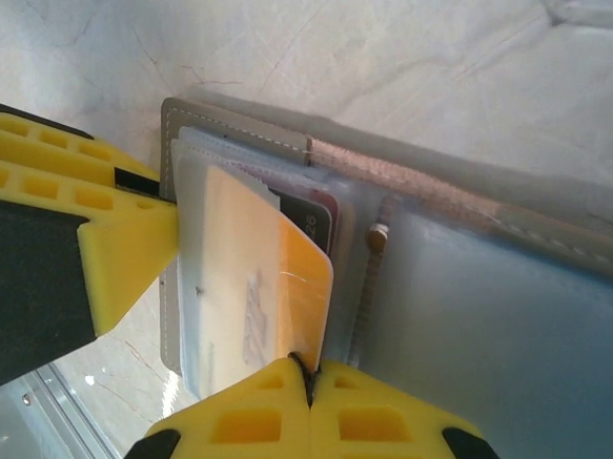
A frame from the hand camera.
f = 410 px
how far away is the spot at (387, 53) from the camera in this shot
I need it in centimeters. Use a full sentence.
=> Along the camera's viewing axis, the spot at (387, 53) is 8.4 centimeters out.
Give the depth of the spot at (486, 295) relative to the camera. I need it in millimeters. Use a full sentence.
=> The spot at (486, 295) sits 79 millimeters from the camera.
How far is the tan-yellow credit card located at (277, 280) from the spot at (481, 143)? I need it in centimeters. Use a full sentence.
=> Measured point to point, the tan-yellow credit card located at (277, 280) and the spot at (481, 143) are 5.3 centimeters apart.
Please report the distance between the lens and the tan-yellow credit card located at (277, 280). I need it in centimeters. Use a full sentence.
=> The tan-yellow credit card located at (277, 280) has a depth from the camera of 9.7 centimeters.
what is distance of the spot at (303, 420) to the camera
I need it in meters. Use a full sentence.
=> The spot at (303, 420) lies at roughly 0.065 meters from the camera.
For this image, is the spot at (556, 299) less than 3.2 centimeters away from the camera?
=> No.
